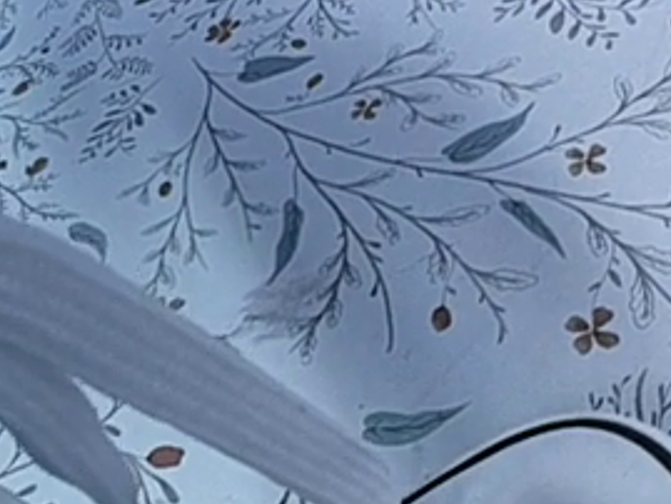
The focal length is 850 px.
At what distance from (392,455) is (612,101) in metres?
0.136

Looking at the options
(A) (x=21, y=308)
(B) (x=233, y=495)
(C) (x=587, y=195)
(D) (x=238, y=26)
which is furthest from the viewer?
(D) (x=238, y=26)

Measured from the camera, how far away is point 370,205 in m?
0.269

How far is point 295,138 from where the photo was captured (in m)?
0.305

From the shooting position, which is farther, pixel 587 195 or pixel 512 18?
pixel 512 18

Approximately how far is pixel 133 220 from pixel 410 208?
0.105m

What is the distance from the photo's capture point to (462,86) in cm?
29.4

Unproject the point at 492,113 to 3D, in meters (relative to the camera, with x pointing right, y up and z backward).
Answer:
(0.053, 0.045, -0.279)

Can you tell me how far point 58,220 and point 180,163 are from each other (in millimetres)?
54

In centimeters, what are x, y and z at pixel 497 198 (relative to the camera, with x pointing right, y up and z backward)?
(4.9, 1.6, -25.4)

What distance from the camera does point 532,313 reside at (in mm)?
222

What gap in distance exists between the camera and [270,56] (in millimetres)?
349

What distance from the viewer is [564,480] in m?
0.145

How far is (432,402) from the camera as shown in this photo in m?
0.214

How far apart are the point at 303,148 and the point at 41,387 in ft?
0.759

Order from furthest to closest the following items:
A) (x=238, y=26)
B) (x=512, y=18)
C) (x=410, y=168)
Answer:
(x=238, y=26) > (x=512, y=18) > (x=410, y=168)

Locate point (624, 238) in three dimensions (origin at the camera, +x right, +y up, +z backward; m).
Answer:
(0.081, 0.003, -0.228)

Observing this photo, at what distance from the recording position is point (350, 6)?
1.166 ft

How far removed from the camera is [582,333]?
0.697 feet

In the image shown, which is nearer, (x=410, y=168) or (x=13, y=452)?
(x=13, y=452)

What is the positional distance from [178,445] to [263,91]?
0.157 metres

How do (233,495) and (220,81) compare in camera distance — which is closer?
(233,495)

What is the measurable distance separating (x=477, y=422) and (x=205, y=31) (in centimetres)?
24.8
